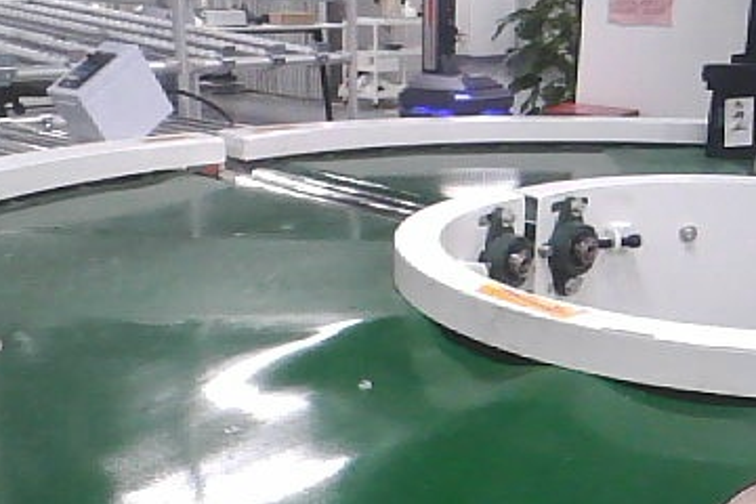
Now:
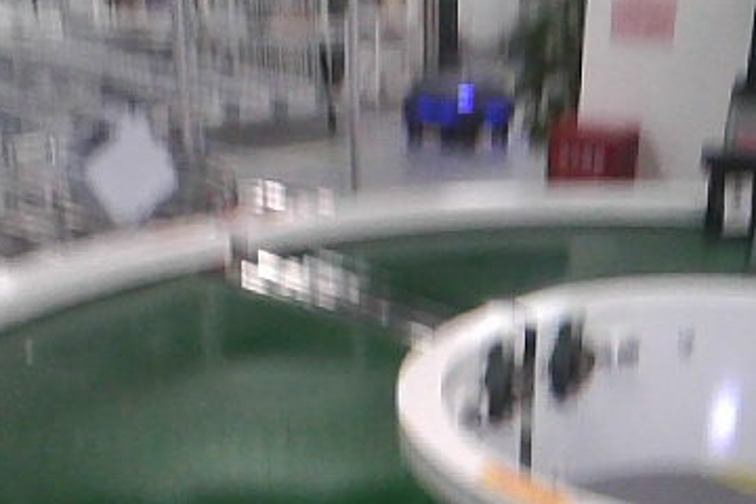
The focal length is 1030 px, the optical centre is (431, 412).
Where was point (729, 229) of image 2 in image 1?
[731, 142]
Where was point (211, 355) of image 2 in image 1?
[203, 230]
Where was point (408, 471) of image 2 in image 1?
[405, 299]
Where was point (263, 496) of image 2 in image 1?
[255, 321]
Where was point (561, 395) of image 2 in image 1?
[562, 279]
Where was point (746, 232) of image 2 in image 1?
[748, 143]
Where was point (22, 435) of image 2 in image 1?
[7, 278]
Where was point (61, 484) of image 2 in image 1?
[47, 311]
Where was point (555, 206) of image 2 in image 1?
[554, 129]
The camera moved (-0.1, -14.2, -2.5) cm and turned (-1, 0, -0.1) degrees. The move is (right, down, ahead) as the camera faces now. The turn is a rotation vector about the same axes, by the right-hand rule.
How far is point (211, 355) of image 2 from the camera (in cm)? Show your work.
Match in image 1: (203, 230)
Lens distortion: small
Corrected for the turn = (203, 230) rotated by (1, 0, 0.1) degrees = (203, 211)
Shift in y = 211 - 355 = -144 px
Pixels from centre = 211 - 412 = -201 px
Depth = (focal length * move down - pixels from centre * move ahead) / shift = (1030 * (-14.2) - (-201) * (-2.5)) / (-144) = (-14626 - 502.5) / (-144) = -15128.5 / (-144) = 105.1 cm
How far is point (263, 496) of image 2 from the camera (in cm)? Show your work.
Match in image 1: (255, 321)
Lens distortion: small
Corrected for the turn = (255, 321) rotated by (1, 0, 0.1) degrees = (255, 303)
Shift in y = 303 - 496 = -193 px
Pixels from centre = 303 - 412 = -109 px
Depth = (focal length * move down - pixels from centre * move ahead) / shift = (1030 * (-14.2) - (-109) * (-2.5)) / (-193) = (-14626 - 272.5) / (-193) = -14898.5 / (-193) = 77.2 cm
